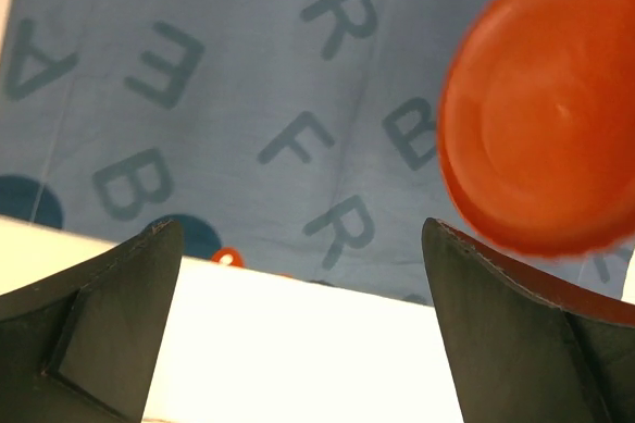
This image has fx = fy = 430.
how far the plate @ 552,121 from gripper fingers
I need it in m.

0.190

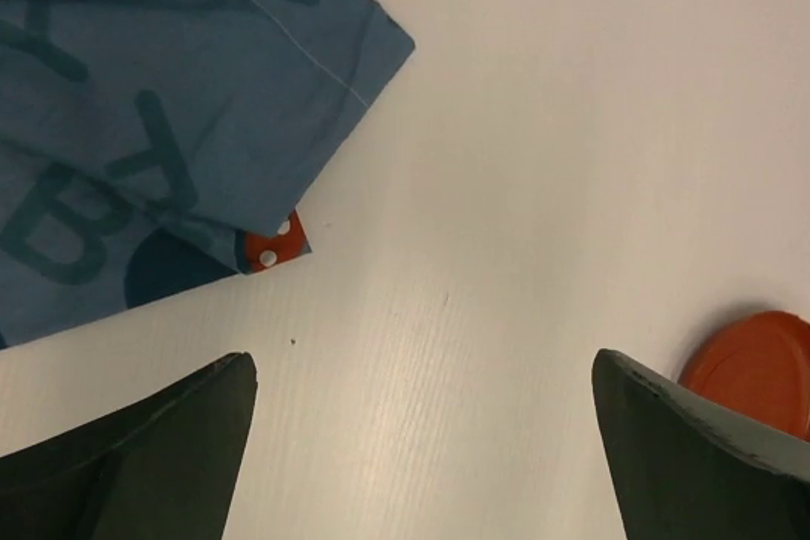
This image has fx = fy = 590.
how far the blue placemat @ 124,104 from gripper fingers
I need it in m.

0.194

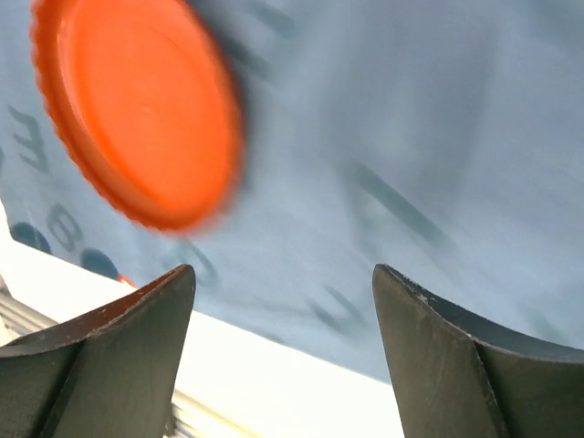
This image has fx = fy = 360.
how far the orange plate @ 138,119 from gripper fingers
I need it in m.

0.176

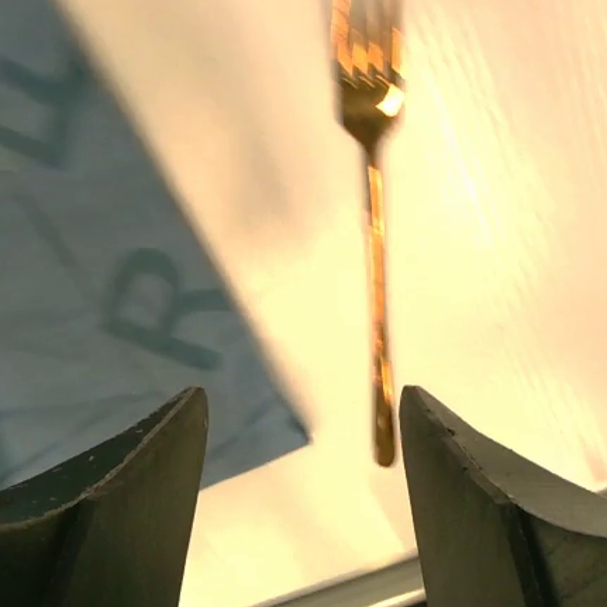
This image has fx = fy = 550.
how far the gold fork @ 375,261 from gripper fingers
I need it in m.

0.096

